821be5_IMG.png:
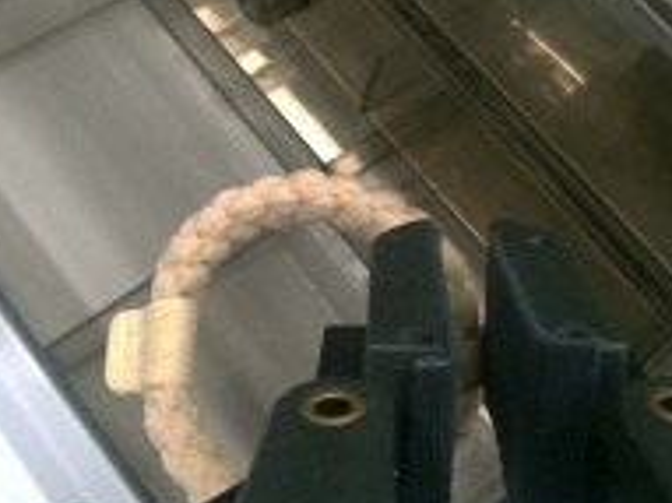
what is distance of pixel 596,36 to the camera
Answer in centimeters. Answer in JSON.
{"result_cm": 9.1}

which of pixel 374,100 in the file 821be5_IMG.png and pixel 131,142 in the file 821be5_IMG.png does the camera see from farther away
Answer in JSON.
{"result": "pixel 131,142 in the file 821be5_IMG.png"}

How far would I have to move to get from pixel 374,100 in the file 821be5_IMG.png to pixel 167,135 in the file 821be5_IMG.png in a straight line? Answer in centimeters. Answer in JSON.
{"result_cm": 5.9}

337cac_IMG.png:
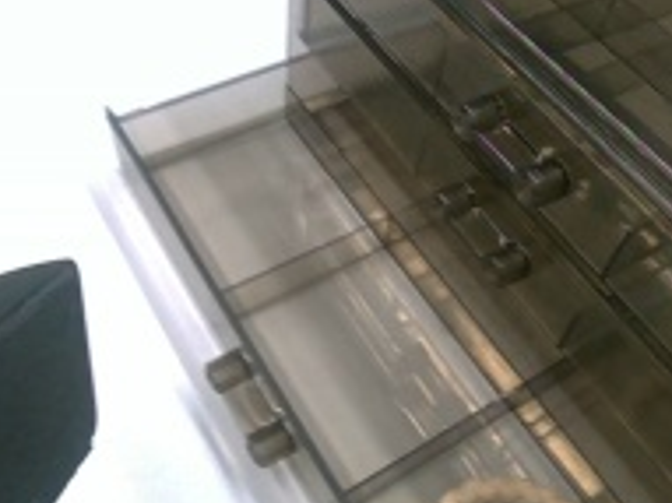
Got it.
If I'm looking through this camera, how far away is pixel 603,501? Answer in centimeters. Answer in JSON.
{"result_cm": 21.7}

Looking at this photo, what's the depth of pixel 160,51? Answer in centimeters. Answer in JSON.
{"result_cm": 33.0}

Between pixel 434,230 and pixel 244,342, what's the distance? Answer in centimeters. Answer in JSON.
{"result_cm": 6.8}

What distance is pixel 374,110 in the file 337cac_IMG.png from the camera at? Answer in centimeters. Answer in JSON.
{"result_cm": 24.7}

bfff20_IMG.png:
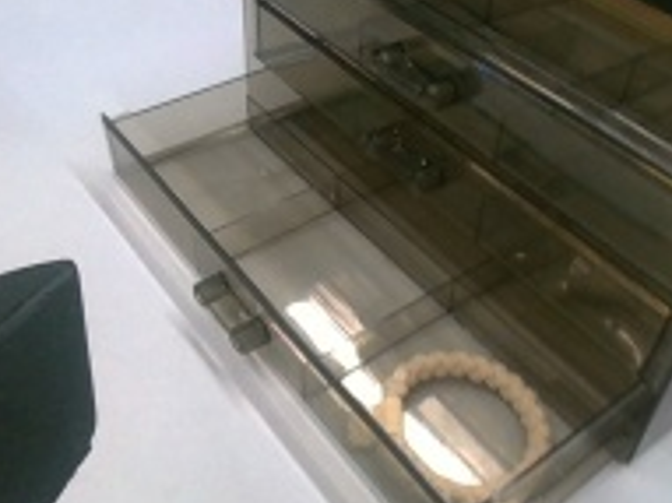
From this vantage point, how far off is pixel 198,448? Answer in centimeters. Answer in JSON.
{"result_cm": 24.3}

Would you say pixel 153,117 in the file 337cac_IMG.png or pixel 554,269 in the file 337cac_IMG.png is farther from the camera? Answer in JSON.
{"result": "pixel 153,117 in the file 337cac_IMG.png"}

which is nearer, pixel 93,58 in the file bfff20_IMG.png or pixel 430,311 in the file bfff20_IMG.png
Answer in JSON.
{"result": "pixel 430,311 in the file bfff20_IMG.png"}

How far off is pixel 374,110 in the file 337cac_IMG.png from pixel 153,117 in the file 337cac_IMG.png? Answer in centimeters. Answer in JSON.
{"result_cm": 7.8}

